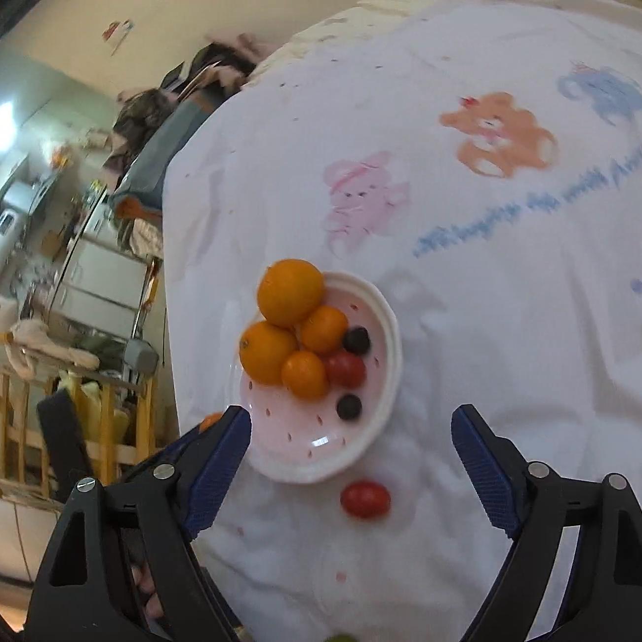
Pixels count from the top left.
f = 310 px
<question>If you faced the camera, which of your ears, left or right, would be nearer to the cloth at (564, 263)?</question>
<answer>left</answer>
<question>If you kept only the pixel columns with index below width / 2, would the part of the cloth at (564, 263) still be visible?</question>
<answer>no</answer>
